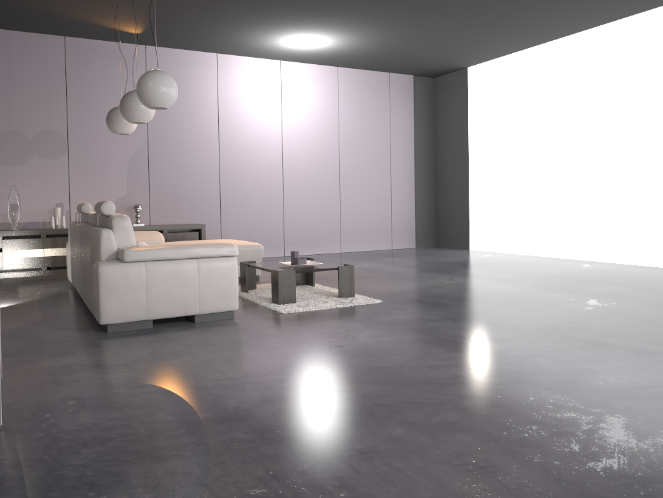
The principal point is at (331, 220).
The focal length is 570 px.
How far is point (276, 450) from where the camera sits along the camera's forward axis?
6.20ft

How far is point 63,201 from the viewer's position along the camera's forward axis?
7.37m

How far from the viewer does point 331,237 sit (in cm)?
924

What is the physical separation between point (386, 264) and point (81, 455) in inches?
228

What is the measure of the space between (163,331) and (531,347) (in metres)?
2.27

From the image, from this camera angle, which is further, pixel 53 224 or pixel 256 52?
pixel 256 52

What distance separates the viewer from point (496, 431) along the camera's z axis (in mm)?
2020

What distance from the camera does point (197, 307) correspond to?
3940 millimetres

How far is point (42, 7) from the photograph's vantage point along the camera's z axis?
626 cm

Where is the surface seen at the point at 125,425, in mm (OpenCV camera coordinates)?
(-764, 761, 2132)

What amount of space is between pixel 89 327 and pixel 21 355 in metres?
0.70

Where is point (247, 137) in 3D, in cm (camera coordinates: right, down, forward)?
(-126, -124, 852)

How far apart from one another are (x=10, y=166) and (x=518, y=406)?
6867 mm

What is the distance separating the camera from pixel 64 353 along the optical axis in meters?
3.21

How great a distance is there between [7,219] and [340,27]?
4761 millimetres

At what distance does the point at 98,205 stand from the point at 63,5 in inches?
131

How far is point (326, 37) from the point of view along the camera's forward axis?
758cm

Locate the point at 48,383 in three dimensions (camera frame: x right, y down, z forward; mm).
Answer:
(-1314, 755, 2660)

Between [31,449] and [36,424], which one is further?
[36,424]

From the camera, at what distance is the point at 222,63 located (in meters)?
8.32

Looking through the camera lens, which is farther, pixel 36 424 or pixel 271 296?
pixel 271 296

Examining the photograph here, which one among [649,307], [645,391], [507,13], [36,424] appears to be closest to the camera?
[36,424]

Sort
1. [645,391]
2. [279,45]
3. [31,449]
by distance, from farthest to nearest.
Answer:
1. [279,45]
2. [645,391]
3. [31,449]
